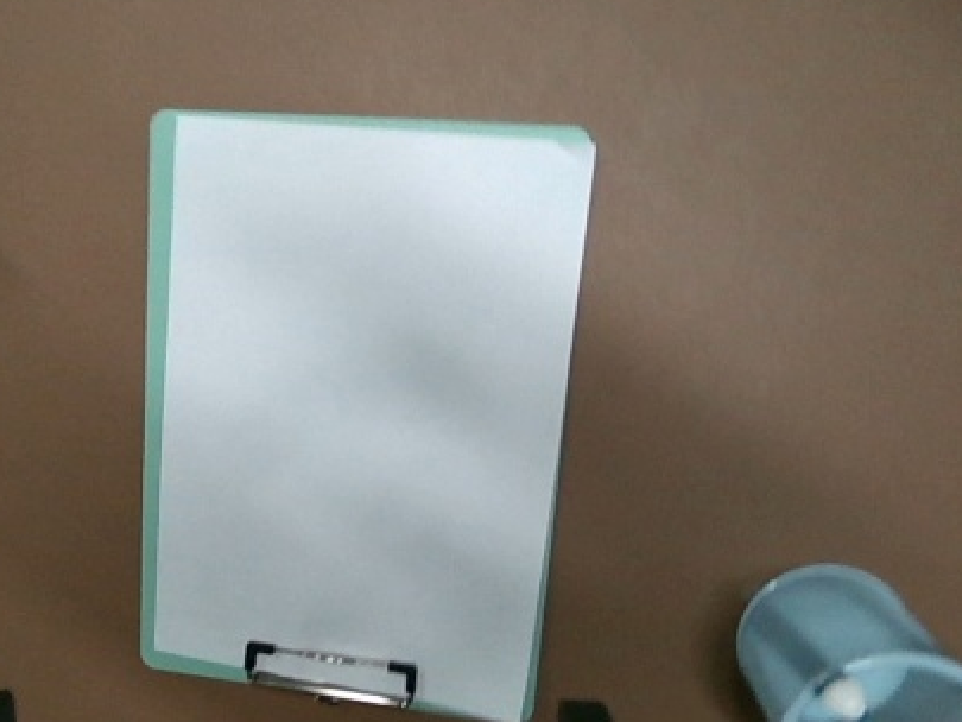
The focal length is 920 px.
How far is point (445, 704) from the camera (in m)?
0.494
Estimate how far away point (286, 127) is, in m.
0.460
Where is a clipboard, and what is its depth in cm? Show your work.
Position in the image: (366, 276)
Opposite edges: (312, 691), (376, 120)
Apparent size = √((376 - 312)² + (691 - 120)²) = 575 px
Actual size ≈ 30.4 cm
Depth = focal length · actual size / apparent size = 920 · 30.4 / 575 = 48.6 cm
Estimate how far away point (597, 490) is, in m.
0.463
